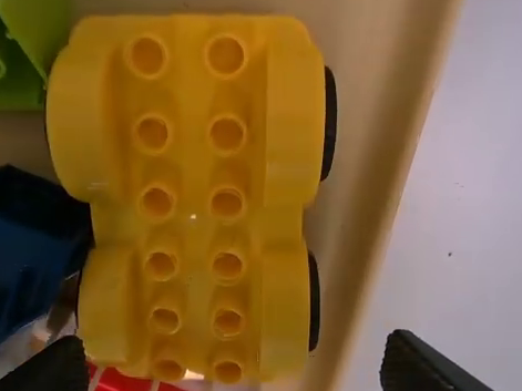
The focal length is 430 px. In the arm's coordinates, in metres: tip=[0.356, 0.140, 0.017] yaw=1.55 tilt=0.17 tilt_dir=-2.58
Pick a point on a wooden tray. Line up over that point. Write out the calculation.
Wooden tray: pixel (413, 96)
Spot straight below the gripper: (239, 326)
Gap right in the image ≈ 0.042 m
Gap up in the image ≈ 0.053 m
Image right, in the arm's axes = (cos(yaw), sin(yaw)) = (cos(1.55), sin(1.55)) = (0.021, 1.000)
Image up, in the arm's axes = (-sin(yaw), cos(yaw)) = (-1.000, 0.021)
Move = gap right × image right + gap up × image up = 0.042 × (0.021, 1.000) + 0.053 × (-1.000, 0.021) = (-0.052, 0.043) m
Target = tip + move = (0.356, 0.140) + (-0.052, 0.043) = (0.304, 0.183) m
Distance to move = √((-0.052)² + 0.043²) = 0.067 m
Already lined up (within 0.02 m)? 0.067 ≥ 0.02, so no
